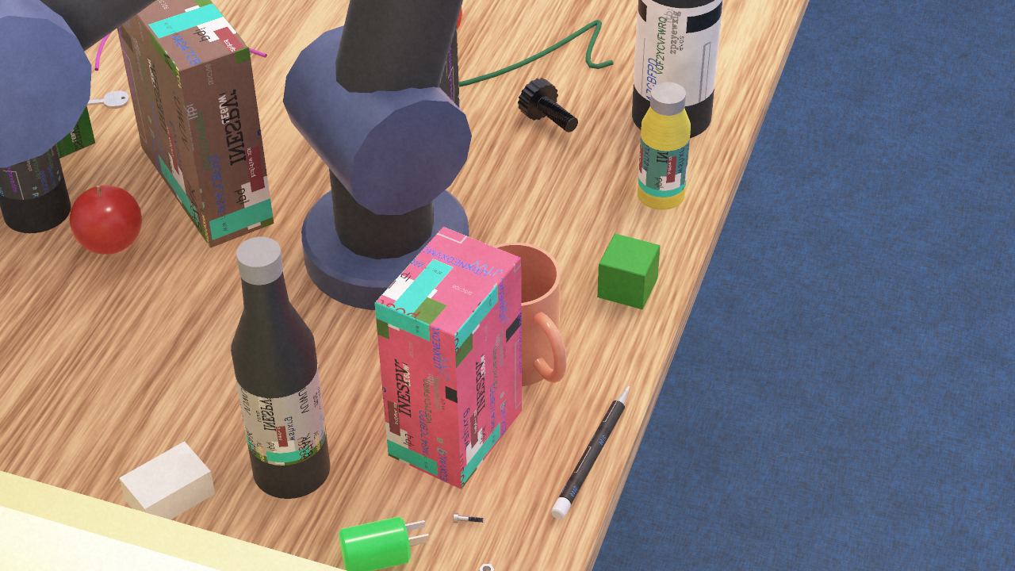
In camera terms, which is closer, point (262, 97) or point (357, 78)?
point (357, 78)

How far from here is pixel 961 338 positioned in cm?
256.2

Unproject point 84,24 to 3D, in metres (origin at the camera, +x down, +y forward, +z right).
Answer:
(-0.165, 1.076, -0.267)

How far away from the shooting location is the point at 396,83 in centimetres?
131.9

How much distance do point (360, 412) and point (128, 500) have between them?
19.4cm

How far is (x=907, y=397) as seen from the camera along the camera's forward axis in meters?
2.478

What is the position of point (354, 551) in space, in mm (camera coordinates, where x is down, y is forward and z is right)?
(191, 1227, -110)

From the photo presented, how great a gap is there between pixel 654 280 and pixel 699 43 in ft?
0.747

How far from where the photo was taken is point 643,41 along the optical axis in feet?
5.060

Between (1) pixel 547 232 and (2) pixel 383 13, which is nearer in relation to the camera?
(2) pixel 383 13

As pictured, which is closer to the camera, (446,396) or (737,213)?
(446,396)

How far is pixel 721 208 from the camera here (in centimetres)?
153.2

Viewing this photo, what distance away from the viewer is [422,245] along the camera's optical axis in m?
1.449

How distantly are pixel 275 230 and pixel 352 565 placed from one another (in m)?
0.391

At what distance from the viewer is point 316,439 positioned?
1273mm

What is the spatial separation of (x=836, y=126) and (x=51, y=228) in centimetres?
171.9

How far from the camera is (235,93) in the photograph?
4.615ft

